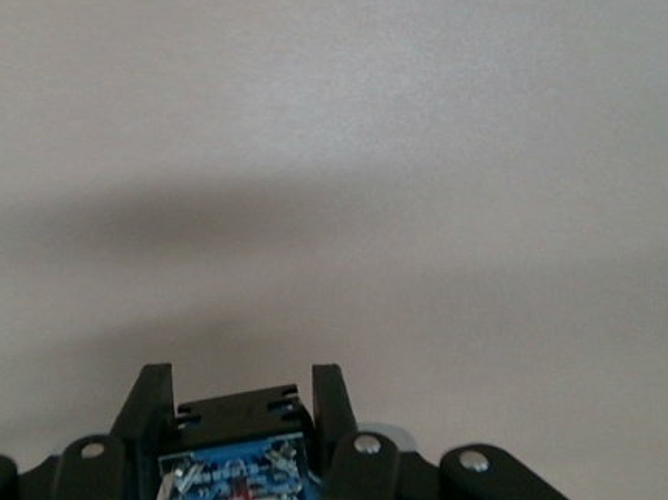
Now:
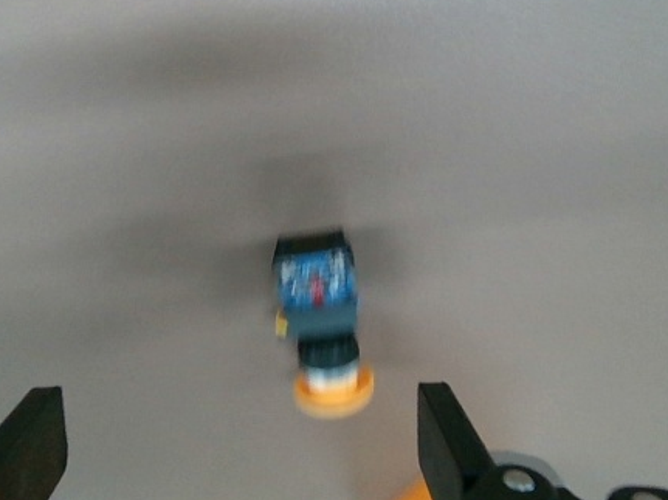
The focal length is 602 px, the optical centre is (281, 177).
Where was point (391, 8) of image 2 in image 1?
[394, 112]
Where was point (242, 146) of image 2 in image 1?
[232, 258]
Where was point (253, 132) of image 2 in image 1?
[245, 242]
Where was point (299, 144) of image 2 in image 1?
[296, 257]
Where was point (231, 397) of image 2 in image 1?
out of view
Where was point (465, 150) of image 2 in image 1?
[478, 265]
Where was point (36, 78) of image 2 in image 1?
[6, 178]
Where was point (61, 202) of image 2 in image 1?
[19, 321]
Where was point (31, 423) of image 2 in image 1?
on the gripper
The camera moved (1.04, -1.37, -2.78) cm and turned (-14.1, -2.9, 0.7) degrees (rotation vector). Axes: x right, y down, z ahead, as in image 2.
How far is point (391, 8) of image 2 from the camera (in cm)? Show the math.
In image 1: (394, 112)
Lens distortion: small
Corrected for the turn = (394, 112) rotated by (14.1, 2.9, -0.7) degrees = (432, -49)
Parallax in y = -49 - 8 = -57 px
Pixels from centre = -49 - 177 = -226 px
Depth = (focal length * move down - pixels from centre * move ahead) / parallax = (602 * (-1.37) - (-226) * (-2.78)) / (-57) = (-824.74 - 628.28) / (-57) = -1453.02 / (-57) = 25.5 cm
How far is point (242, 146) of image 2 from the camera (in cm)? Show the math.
In image 1: (232, 258)
Lens distortion: small
Corrected for the turn = (232, 258) rotated by (14.1, 2.9, -0.7) degrees = (263, 109)
Parallax in y = 109 - 146 = -37 px
Pixels from centre = 109 - 177 = -68 px
Depth = (focal length * move down - pixels from centre * move ahead) / parallax = (602 * (-1.37) - (-68) * (-2.78)) / (-37) = (-824.74 - 189.04) / (-37) = -1013.78 / (-37) = 27.4 cm
